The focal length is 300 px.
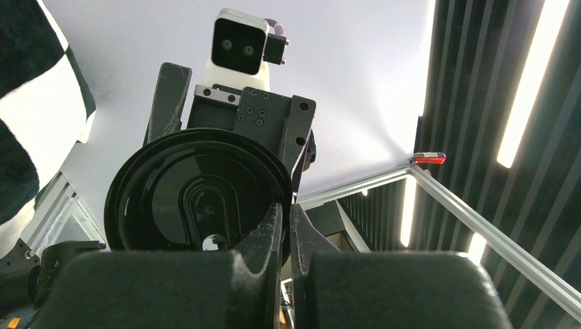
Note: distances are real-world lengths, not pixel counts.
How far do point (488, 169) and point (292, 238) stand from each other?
2.620 meters

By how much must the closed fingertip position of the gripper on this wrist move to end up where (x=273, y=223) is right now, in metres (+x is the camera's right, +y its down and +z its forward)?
(-0.005, 0.002, -0.038)

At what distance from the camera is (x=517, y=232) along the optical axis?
2.137m

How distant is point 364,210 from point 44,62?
4906mm

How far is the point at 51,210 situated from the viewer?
606mm

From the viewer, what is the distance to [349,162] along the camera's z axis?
900 mm

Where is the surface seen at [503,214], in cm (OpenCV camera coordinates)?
(161.5, 35.4, 222.2)

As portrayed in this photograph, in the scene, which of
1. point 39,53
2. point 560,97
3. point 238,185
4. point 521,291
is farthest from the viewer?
point 521,291

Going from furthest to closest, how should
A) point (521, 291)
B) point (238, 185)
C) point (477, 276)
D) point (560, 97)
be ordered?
1. point (521, 291)
2. point (560, 97)
3. point (238, 185)
4. point (477, 276)

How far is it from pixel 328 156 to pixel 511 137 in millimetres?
1714

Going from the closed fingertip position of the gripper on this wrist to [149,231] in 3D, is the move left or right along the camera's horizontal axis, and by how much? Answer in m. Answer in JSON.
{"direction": "left", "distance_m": 0.071}

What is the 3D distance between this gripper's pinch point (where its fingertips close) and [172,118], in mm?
105

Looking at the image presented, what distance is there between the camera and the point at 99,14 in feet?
1.803

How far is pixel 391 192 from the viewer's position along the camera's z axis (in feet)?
13.544

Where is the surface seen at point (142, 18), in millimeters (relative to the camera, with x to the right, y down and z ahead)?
(-295, -293, 574)

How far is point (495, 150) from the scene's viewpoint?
7.212ft

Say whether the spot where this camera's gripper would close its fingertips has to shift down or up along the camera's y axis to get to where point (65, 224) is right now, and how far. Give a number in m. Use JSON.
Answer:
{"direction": "down", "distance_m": 0.106}

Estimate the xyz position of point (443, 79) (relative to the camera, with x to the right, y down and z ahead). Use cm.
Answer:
(124.9, -72.3, 240.8)

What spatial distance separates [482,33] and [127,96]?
7.193 feet

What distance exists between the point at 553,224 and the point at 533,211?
0.427 feet

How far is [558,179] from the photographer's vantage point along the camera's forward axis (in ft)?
6.046

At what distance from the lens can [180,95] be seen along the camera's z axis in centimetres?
20.9

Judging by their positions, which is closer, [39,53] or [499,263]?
[39,53]

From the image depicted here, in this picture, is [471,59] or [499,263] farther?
[499,263]

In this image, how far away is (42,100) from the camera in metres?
0.393

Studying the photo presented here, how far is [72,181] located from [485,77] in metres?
2.420

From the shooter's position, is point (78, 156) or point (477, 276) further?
point (78, 156)
